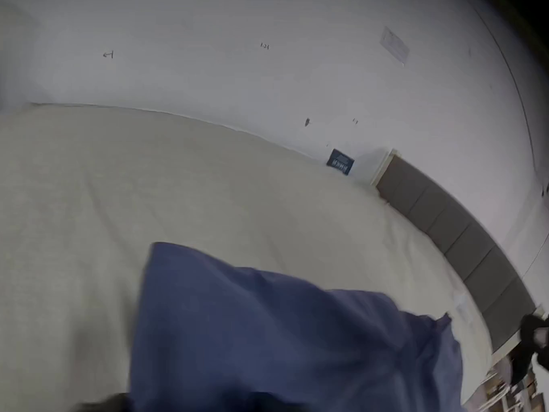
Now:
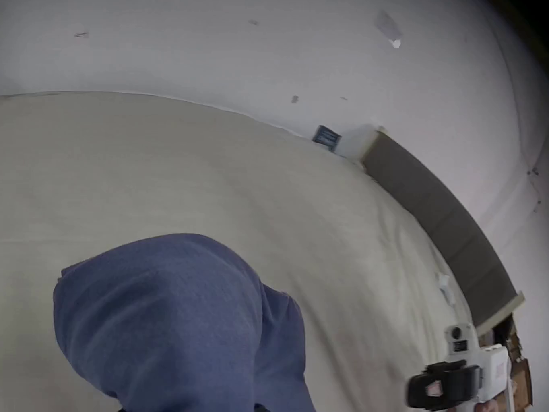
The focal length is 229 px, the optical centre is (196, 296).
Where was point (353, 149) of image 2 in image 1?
[366, 174]
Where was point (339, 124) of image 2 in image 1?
[352, 148]
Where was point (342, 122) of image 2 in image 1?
[355, 146]
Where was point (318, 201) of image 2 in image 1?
[311, 195]
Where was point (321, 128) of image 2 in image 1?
[334, 152]
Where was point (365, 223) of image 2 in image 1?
[368, 225]
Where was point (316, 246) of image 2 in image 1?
[295, 221]
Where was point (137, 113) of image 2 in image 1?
[144, 120]
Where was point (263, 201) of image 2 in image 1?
[241, 180]
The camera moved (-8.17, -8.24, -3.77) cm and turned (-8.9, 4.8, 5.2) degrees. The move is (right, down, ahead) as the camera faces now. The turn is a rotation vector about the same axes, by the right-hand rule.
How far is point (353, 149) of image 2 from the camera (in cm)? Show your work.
Same point in image 1: (366, 174)
Lens distortion: too large to triangulate
Depth ≈ 102.0 cm
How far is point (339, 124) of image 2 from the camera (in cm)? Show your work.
Same point in image 1: (352, 148)
Lens distortion: too large to triangulate
Depth ≈ 88.4 cm
